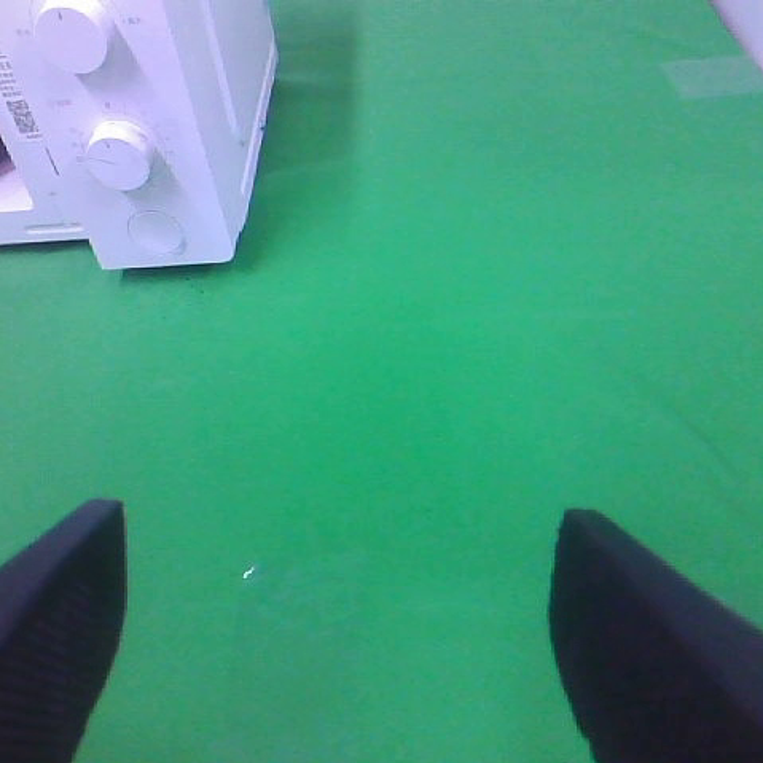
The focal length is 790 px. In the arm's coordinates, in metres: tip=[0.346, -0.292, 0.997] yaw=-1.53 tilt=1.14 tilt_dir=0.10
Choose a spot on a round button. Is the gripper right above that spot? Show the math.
Round button: at (74, 31)
Where the gripper would land: below the image
Offset right in the image ≈ -0.135 m
Offset up in the image ≈ 0.334 m
Image right, in the arm's axes = (cos(yaw), sin(yaw)) = (cos(-1.53), sin(-1.53)) = (0.041, -0.999)
Image up, in the arm's axes = (-sin(yaw), cos(yaw)) = (0.999, 0.041)
Move = offset right × image right + offset up × image up = -0.135 × (0.041, -0.999) + 0.334 × (0.999, 0.041) = (0.328, 0.149) m
New position = tip + move = (0.346, -0.292) + (0.328, 0.149) = (0.674, -0.143) m
Length of the move = √(0.328² + 0.149²) = 0.360 m
Lined up (within 0.02 m)? 0.360 ≥ 0.02, so no
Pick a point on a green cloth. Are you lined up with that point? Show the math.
Green cloth: at (532, 285)
Where the gripper would land: below the image
Offset right in the image ≈ 0.099 m
Offset up in the image ≈ 0.321 m
Image right, in the arm's axes = (cos(yaw), sin(yaw)) = (cos(-1.53), sin(-1.53)) = (0.041, -0.999)
Image up, in the arm's axes = (-sin(yaw), cos(yaw)) = (0.999, 0.041)
Move = offset right × image right + offset up × image up = 0.099 × (0.041, -0.999) + 0.321 × (0.999, 0.041) = (0.325, -0.086) m
New position = tip + move = (0.346, -0.292) + (0.325, -0.086) = (0.671, -0.378) m
Length of the move = √(0.325² + (-0.086)²) = 0.336 m
Lined up (within 0.02 m)? 0.336 ≥ 0.02, so no
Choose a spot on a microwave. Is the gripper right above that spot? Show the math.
Microwave: at (109, 126)
Where the gripper would land: below the image
Offset right in the image ≈ -0.139 m
Offset up in the image ≈ 0.344 m
Image right, in the arm's axes = (cos(yaw), sin(yaw)) = (cos(-1.53), sin(-1.53)) = (0.041, -0.999)
Image up, in the arm's axes = (-sin(yaw), cos(yaw)) = (0.999, 0.041)
Move = offset right × image right + offset up × image up = -0.139 × (0.041, -0.999) + 0.344 × (0.999, 0.041) = (0.338, 0.153) m
New position = tip + move = (0.346, -0.292) + (0.338, 0.153) = (0.684, -0.139) m
Length of the move = √(0.338² + 0.153²) = 0.371 m
Lined up (within 0.02 m)? 0.371 ≥ 0.02, so no
